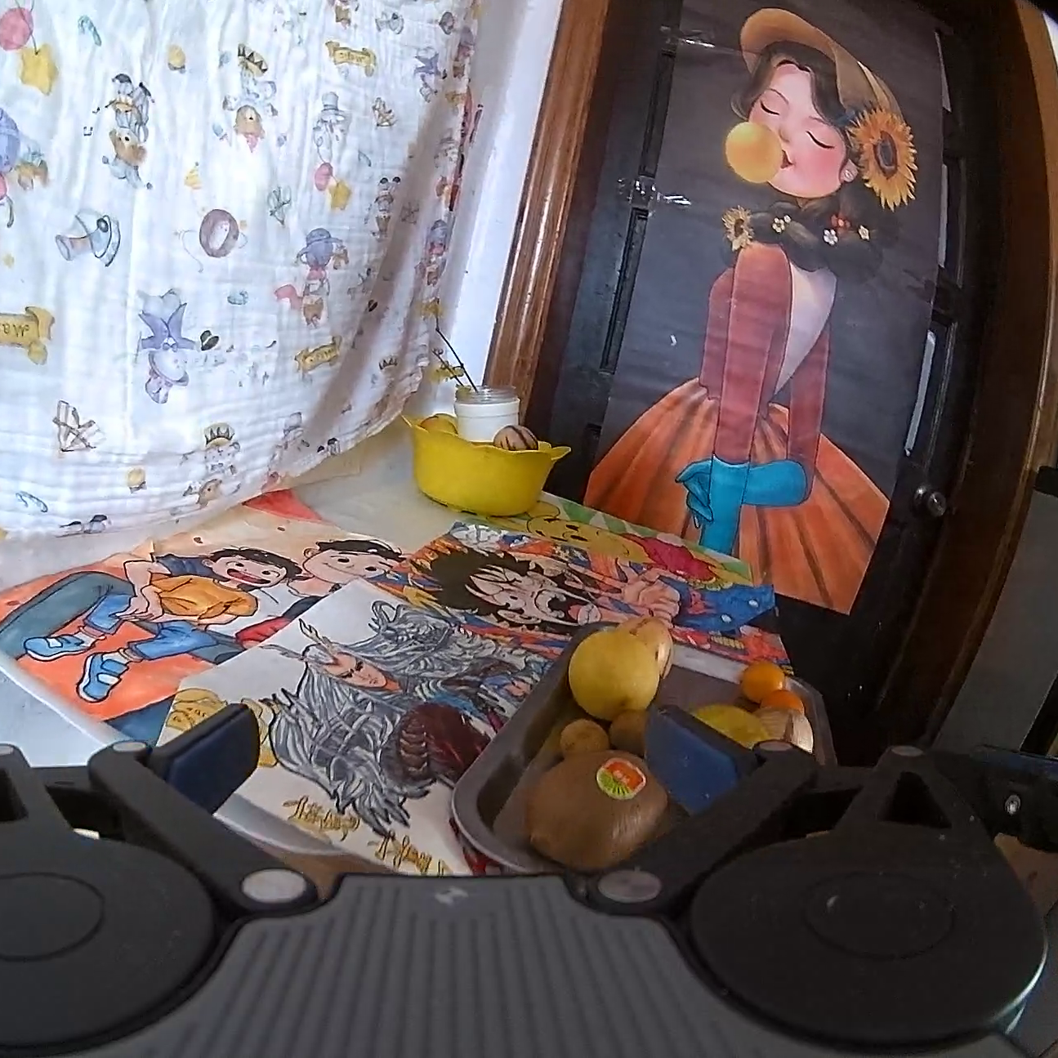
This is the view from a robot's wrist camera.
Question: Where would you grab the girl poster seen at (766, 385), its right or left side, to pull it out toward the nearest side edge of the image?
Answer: right

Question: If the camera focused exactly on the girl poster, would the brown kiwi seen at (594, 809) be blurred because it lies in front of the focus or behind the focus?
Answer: in front of the focus

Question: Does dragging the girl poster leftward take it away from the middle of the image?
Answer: no

